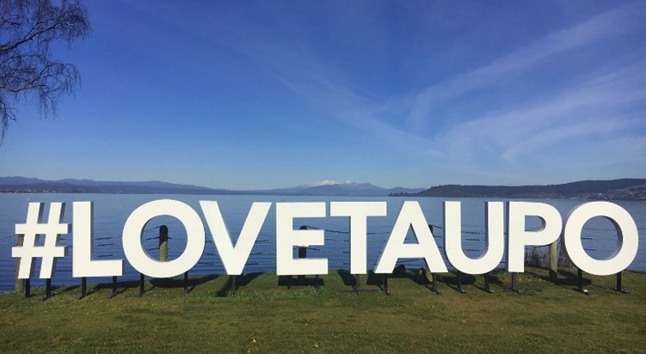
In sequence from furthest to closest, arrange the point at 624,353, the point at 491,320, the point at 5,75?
the point at 5,75 → the point at 491,320 → the point at 624,353

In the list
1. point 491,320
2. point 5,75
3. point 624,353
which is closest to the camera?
point 624,353

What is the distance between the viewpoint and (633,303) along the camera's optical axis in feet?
37.0

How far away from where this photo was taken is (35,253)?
38.0ft

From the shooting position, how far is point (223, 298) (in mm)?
11406

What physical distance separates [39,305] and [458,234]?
12.0 m

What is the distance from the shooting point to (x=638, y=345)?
8172mm

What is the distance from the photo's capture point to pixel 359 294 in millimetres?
11922

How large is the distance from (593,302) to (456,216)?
4.30 meters

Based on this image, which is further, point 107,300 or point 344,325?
point 107,300

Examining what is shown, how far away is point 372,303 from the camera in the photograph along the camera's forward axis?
36.1ft

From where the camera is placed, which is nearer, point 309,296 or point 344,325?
point 344,325

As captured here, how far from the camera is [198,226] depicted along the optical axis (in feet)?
38.7

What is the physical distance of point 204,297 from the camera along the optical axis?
11.5 meters

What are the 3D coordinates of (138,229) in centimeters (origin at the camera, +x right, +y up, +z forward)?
(-528, -152, 1162)

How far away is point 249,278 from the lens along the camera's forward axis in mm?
14102

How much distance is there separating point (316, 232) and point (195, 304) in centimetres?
388

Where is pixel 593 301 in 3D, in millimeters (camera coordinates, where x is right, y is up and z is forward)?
(7668, -3518, 11453)

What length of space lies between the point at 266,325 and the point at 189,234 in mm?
4004

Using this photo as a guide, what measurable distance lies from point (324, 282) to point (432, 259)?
11.8 feet

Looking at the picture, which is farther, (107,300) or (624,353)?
(107,300)

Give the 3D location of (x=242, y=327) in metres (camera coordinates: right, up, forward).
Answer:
(-1.81, -3.37, 9.04)

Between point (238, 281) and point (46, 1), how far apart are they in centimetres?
1025
